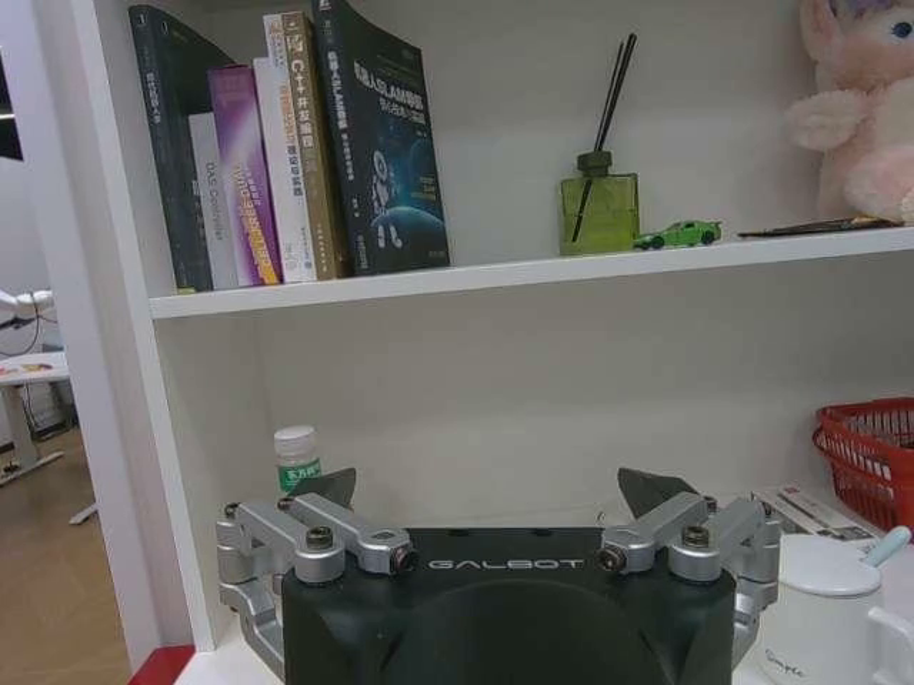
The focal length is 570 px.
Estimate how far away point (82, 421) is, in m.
0.628
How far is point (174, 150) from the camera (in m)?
0.519
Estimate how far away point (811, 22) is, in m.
0.622
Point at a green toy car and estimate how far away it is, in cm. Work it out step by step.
Location: (679, 233)
Edges: (636, 239), (720, 230)
Size in pixels = sqrt((720 - 636)^2 + (239 - 230)^2) = 84 px
Real size ≈ 7.1 cm
Distance from the camera = focal length * real size / size in pixels = 570 * 7.1 / 84 = 48.2 cm
